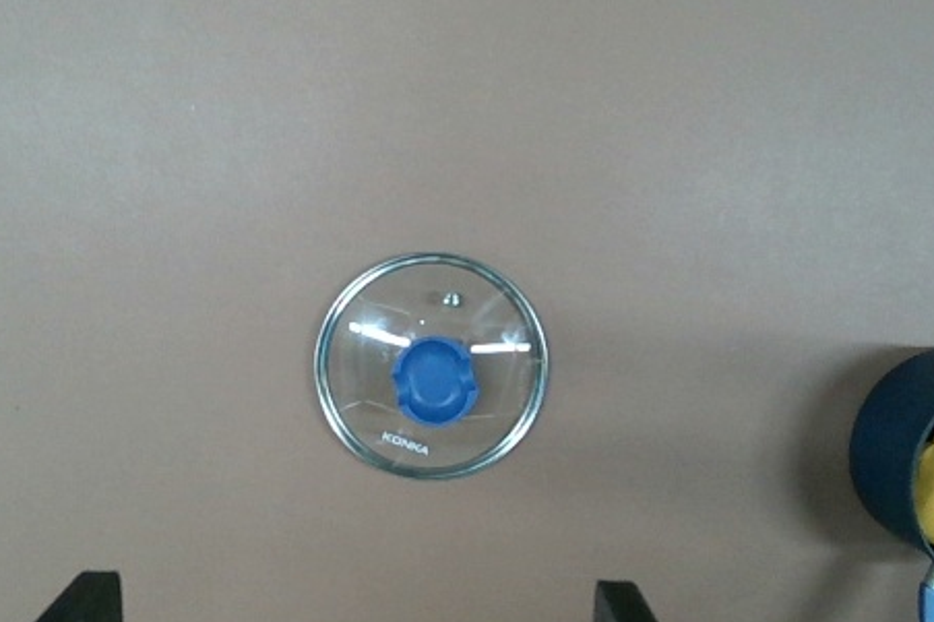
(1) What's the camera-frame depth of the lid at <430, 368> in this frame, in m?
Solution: Approximately 0.540 meters.
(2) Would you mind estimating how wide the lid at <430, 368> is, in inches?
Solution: It measures about 6.8 inches.
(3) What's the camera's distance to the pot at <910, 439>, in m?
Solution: 0.550 meters from the camera.
